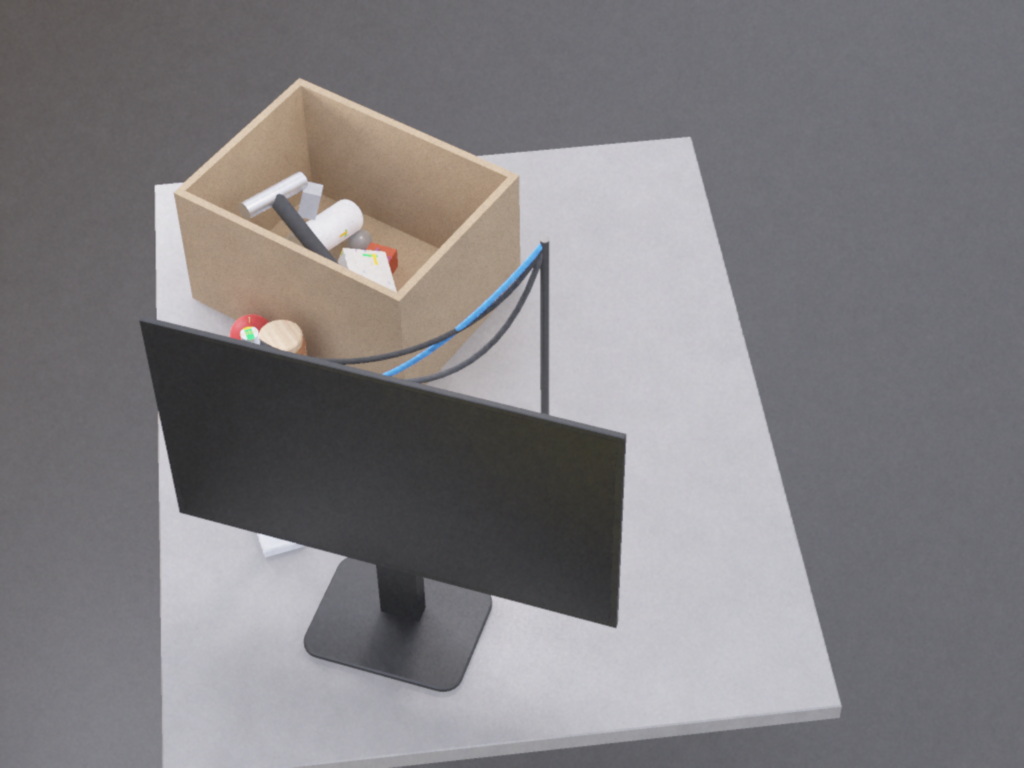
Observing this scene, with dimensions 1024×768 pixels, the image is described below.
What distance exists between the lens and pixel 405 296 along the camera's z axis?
9.547ft

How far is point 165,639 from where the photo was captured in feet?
9.18

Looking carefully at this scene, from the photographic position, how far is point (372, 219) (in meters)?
3.32

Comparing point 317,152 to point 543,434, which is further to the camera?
point 317,152

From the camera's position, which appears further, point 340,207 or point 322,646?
point 340,207

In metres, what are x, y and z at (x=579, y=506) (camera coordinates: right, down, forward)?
(0.079, 0.144, 2.487)

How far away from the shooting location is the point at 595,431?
2378 millimetres

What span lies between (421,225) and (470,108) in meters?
1.49

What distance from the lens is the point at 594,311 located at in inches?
125.39

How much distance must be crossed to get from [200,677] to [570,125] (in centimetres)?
219.5

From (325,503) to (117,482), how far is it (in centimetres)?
144.7

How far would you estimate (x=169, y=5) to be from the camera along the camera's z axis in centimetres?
495.7

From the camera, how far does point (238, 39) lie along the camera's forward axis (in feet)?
15.98

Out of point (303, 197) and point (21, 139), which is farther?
point (21, 139)

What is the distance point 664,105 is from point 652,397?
1.76m

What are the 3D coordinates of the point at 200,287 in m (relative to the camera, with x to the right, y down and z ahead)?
(-0.468, -0.145, 3.179)

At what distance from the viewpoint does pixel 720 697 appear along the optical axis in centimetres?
272.7
